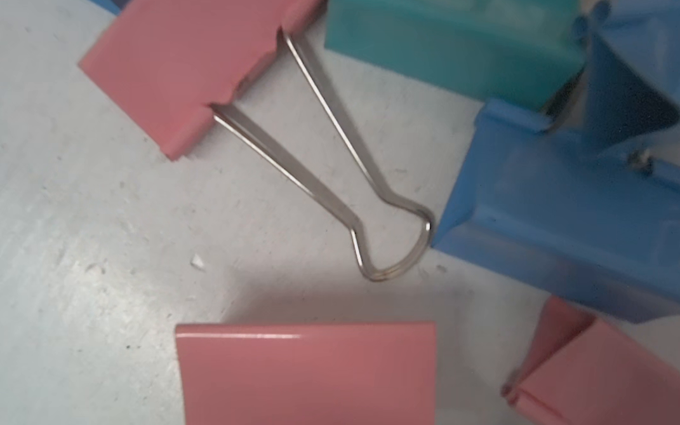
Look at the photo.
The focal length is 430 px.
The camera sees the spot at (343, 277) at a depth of 10 centimetres.
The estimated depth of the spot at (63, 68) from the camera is 9 centimetres.
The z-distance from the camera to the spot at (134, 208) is 10 centimetres.
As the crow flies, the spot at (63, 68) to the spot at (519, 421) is 13 centimetres.
